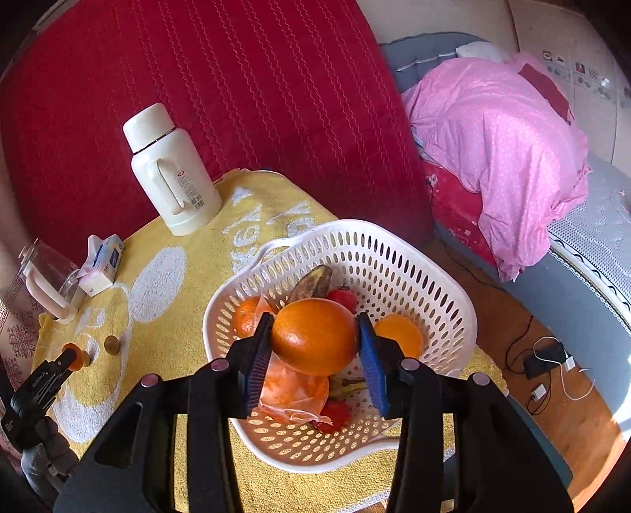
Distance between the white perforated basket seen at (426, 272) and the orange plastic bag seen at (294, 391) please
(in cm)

Approximately 12.1 cm.

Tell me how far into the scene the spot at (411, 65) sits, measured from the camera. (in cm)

94.3 cm.

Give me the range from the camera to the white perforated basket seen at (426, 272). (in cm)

Depth: 16.3 cm.

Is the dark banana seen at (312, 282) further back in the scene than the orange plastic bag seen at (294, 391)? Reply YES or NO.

YES

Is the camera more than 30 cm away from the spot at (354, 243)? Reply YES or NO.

NO

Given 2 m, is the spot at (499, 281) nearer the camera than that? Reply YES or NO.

YES

